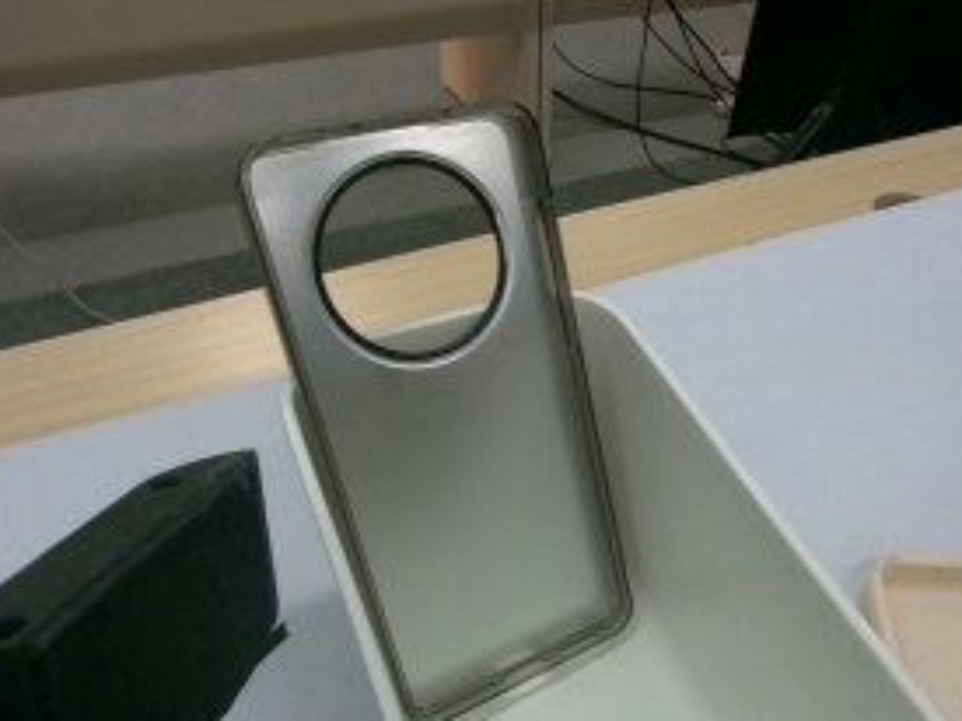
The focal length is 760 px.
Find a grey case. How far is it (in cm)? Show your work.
Position in the image: (442, 435)
Edges: (380, 128), (525, 680)
Size in the image = sqrt((525 - 380)^2 + (680 - 128)^2) = 571 px
Real size ≈ 16.5 cm
Distance = focal length * real size / size in the image = 760 * 16.5 / 571 = 22.0 cm
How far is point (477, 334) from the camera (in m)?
0.214
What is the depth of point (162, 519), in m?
0.072
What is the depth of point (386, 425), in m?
0.204
